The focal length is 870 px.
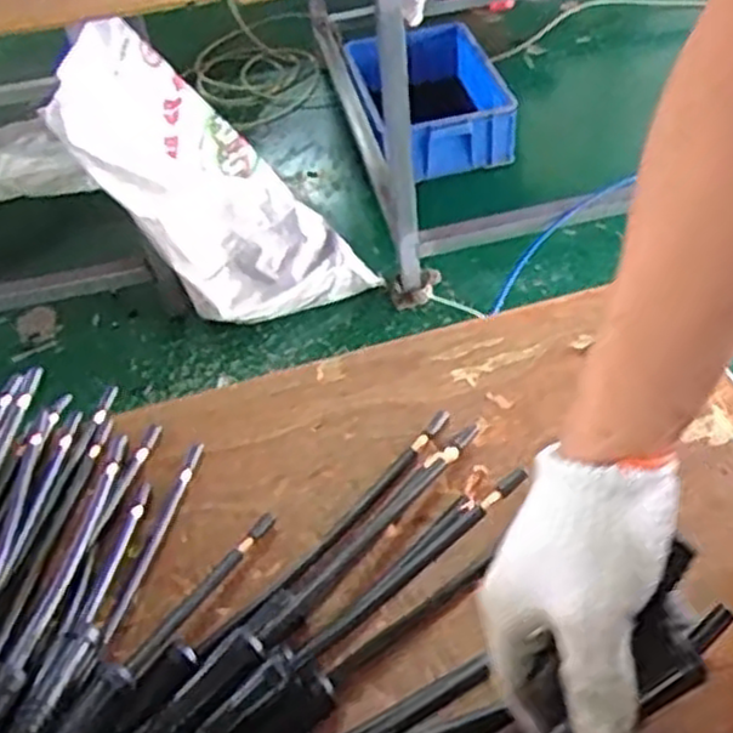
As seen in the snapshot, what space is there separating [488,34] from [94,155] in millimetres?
1649

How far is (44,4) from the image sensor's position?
122.6cm

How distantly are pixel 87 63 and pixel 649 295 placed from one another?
1.243 metres

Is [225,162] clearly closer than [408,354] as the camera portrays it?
No

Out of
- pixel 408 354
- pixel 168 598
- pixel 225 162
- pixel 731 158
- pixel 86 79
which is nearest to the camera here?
pixel 731 158

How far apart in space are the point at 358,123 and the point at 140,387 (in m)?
1.033

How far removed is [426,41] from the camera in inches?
93.82

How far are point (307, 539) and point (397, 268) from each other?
1301 millimetres

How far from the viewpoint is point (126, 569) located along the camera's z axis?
2.027 ft

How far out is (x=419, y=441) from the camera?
671 millimetres

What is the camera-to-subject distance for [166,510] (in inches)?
25.75

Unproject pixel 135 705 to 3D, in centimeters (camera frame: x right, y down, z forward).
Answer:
(-13.8, 20.3, 53.7)

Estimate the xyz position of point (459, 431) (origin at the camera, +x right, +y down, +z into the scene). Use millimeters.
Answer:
(73, 51, 683)

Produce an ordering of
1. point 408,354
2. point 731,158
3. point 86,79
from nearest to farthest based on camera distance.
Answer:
1. point 731,158
2. point 408,354
3. point 86,79

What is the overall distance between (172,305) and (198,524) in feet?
4.048

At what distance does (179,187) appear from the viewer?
1653mm

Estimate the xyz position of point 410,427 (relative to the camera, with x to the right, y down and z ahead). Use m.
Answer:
(0.035, 0.048, 0.694)

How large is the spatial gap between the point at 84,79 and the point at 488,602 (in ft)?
4.078

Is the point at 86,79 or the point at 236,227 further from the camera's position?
the point at 236,227

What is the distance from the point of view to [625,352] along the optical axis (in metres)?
0.395

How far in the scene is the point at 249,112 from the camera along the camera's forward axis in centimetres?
239.1

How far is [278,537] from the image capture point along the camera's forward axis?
62.8 centimetres

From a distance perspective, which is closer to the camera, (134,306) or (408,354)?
(408,354)
